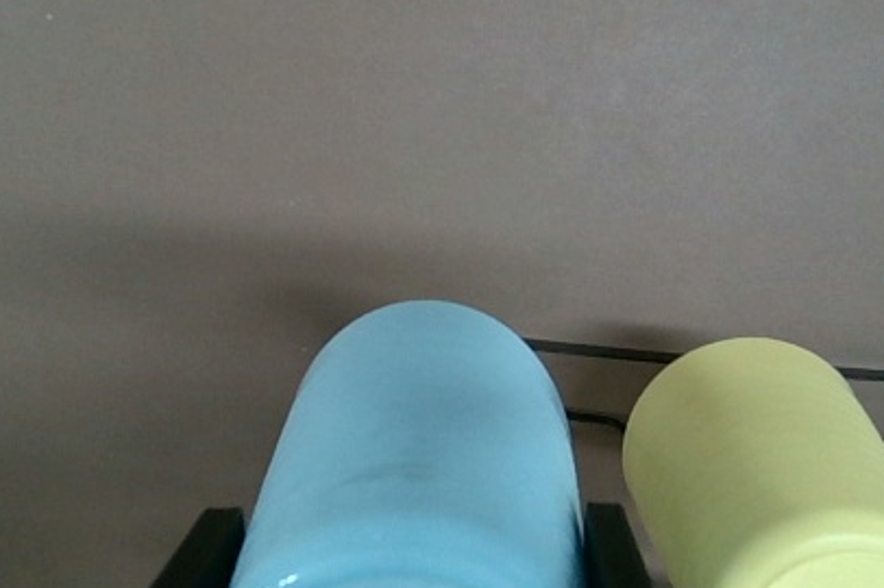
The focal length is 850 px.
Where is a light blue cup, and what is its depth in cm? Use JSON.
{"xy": [408, 543], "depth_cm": 11.9}
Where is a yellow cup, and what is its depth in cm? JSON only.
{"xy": [793, 508], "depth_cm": 18.3}
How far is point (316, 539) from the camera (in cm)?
12.1
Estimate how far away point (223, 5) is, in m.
0.328
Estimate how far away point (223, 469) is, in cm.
34.4
